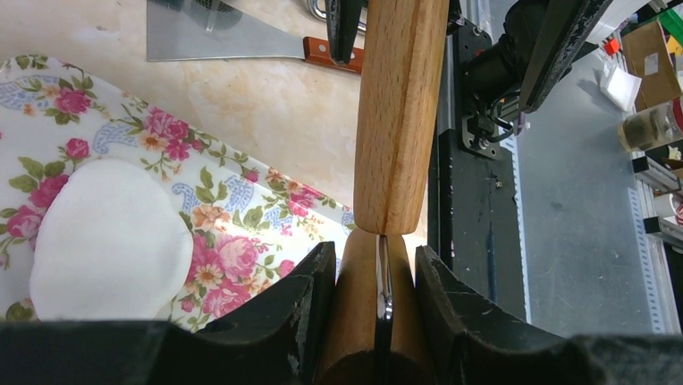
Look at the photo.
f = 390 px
Q1. If the photo is rotated 180 degrees, on which side of the dumpling wrapper does the wooden roller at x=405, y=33 appear, right or left?
A1. Left

Q2. Hit the dumpling wrapper from its right side, as seen in the image: would it move toward the picture's middle?
A2. No

Q3. A helper must lay a rope straight from the camera to one object. Which requires the longest rope, the dumpling wrapper or the wooden roller?
A3. The dumpling wrapper

Q4. Cropping away the half of the image without the part of the tray at x=65, y=121, which half would be kept, left or right?
A4. Left

Q5. Does moving the tray at x=65, y=121 to the image centre require increasing its x-coordinate?
A5. Yes

